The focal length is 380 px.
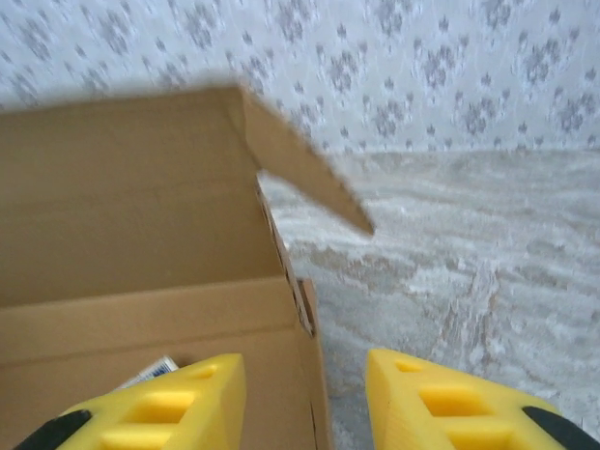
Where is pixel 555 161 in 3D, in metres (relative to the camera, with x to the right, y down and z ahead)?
(0.306, -0.076, 0.447)

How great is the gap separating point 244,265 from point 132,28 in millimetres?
401

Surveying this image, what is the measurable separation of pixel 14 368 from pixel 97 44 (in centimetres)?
41.1

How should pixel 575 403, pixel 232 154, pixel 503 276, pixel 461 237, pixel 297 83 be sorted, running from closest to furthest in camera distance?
pixel 232 154, pixel 575 403, pixel 503 276, pixel 461 237, pixel 297 83

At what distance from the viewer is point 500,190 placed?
414mm

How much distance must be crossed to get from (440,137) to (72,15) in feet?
1.646

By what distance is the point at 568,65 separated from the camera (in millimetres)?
436

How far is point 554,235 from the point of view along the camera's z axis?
352mm

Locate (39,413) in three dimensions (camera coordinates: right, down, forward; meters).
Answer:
(-0.177, 0.128, 0.254)

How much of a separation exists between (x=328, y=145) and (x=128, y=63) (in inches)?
11.57

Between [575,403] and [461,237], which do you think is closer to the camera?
[575,403]

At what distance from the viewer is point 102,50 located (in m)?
0.498

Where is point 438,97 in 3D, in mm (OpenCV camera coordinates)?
(176, -163, 478)

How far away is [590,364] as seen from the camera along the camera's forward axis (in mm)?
253

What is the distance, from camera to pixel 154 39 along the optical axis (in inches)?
18.93

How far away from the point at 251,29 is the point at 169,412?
474 mm

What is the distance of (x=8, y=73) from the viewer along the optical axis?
537mm

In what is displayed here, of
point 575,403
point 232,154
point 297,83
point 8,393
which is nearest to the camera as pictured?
point 232,154

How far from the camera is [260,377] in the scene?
264 millimetres

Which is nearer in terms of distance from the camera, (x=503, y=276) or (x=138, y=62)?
(x=503, y=276)

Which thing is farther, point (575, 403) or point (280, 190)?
point (280, 190)

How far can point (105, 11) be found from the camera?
46.7 centimetres

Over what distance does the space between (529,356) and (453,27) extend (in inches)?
14.18
